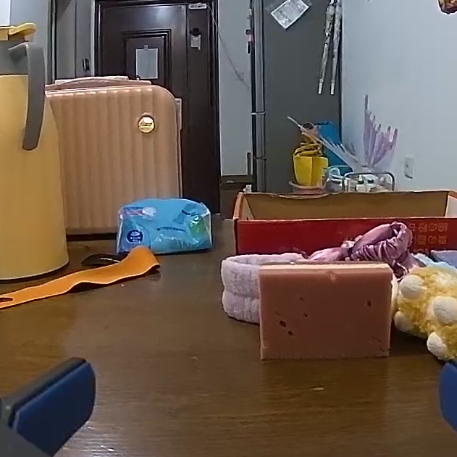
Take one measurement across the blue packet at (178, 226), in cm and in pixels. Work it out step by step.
True span ≈ 12.8 cm
Edges: (118, 226), (211, 226)
Span in the image = 211 - 118 = 93 px
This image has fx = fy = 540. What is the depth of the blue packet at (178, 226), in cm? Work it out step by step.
Depth = focal length × true span / span in the image = 540 × 12.8 / 93 = 74.3 cm
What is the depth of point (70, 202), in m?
0.811
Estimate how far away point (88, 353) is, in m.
0.415
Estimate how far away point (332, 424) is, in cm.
31.6
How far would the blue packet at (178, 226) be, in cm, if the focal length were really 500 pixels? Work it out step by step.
Depth = focal length × true span / span in the image = 500 × 12.8 / 93 = 68.8 cm
